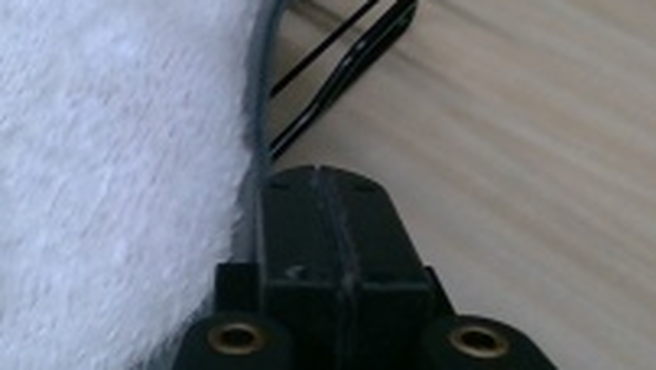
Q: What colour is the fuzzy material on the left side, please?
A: White, with a slight bluish tint
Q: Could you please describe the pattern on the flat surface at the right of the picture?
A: It has soft, streaky lines that look like wood grain.
Q: How much is the distance from the spot at column 79, row 124 to the spot at pixel column 647, row 241? Use a full sentence.
A: From the spot at column 79, row 124 to the spot at pixel column 647, row 241 it is 14.5cm.
Q: Estimate the camera's range to the spot at pixel column 628, row 358. Use a full sentence.
A: The spot at pixel column 628, row 358 is at a depth of 17.6cm.
Q: Distance of the spot at column 79, row 124 from the lens? Use a full sentence.
A: The camera is separated from the spot at column 79, row 124 by 13.4cm.
Q: How far into the scene is the spot at pixel column 479, row 264, counting from the camera? Use a full sentence.
A: The camera sees the spot at pixel column 479, row 264 at a depth of 18.7cm.
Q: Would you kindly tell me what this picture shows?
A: A black gripper part with two brass-coloured rings sits at the bottom, beside a fuzzy white material with a dark edge and some thin black rods, over a light wood-look surface.
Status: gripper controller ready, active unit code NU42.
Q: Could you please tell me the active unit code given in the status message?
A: NU42
